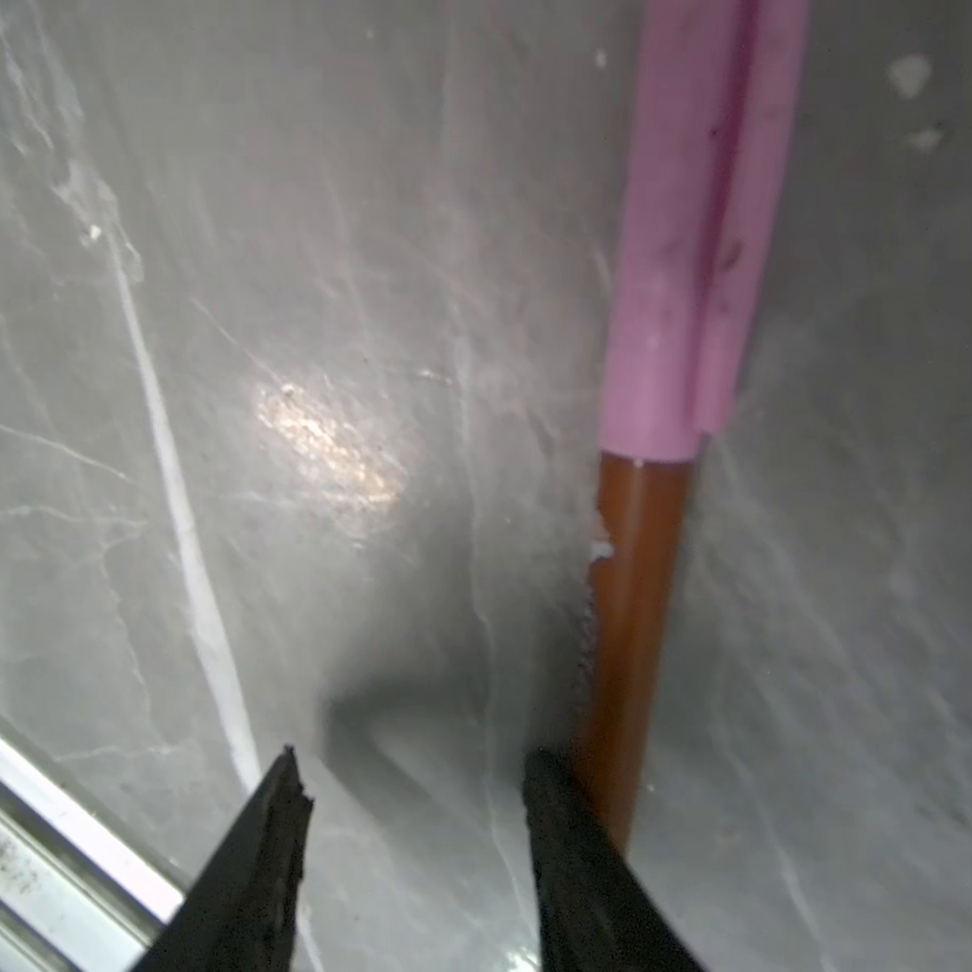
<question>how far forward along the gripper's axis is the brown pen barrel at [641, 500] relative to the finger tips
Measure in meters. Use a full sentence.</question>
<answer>Along the tool axis, the brown pen barrel at [641, 500] sits beyond the tool tip by 0.005 m.</answer>
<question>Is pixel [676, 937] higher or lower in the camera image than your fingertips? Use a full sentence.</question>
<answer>In the camera image, pixel [676, 937] appears lower than the fingertips.</answer>
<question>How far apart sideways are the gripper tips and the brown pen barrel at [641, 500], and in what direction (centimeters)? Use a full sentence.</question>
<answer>The lateral shift required before the jaws line up with the brown pen barrel at [641, 500] is 3.4 cm right.</answer>
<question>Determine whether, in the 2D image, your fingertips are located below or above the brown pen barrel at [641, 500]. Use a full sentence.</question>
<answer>In the 2D image, the fingertips are below the brown pen barrel at [641, 500].</answer>
